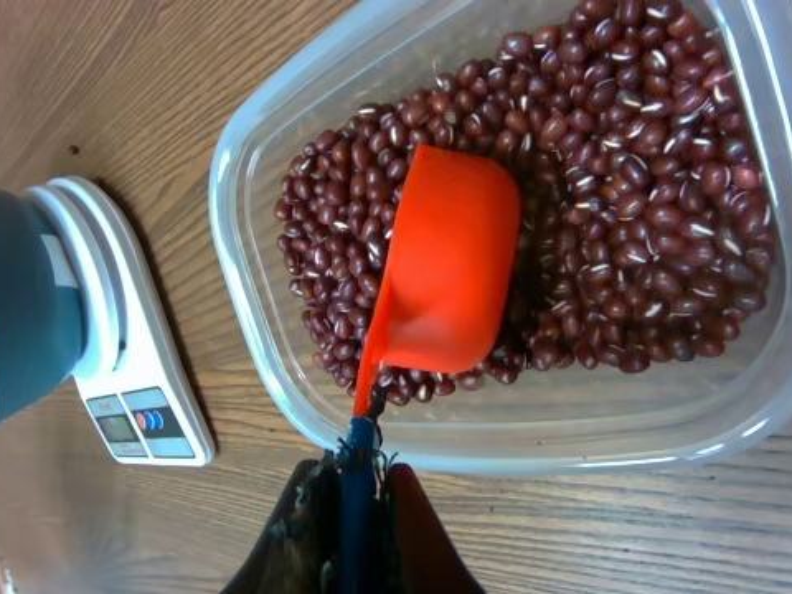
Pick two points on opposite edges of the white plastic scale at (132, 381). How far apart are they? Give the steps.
Real size ≈ 21.5 cm
Edge pixels: (56, 178), (164, 464)
Size in the image = √((164 − 56)² + (464 − 178)²) = 306 px
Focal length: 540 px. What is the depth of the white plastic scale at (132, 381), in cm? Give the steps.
Depth = focal length × real size / size in the image = 540 × 21.5 / 306 = 37.9 cm
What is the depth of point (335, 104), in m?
0.154
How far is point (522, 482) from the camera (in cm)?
21.7
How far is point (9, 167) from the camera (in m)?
0.485
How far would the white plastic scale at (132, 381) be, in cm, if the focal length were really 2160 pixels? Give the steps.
Depth = focal length × real size / size in the image = 2160 × 21.5 / 306 = 151.8 cm
